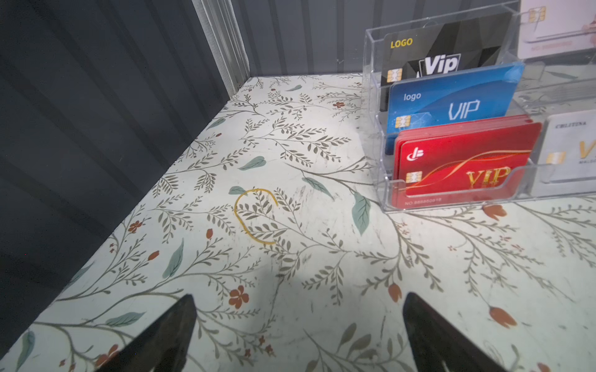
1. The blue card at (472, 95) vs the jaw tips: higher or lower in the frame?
Higher.
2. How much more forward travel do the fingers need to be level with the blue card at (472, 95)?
10.1cm.
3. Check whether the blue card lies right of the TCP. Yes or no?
Yes.
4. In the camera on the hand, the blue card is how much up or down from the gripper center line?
7.5cm up.
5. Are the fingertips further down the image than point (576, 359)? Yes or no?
No.
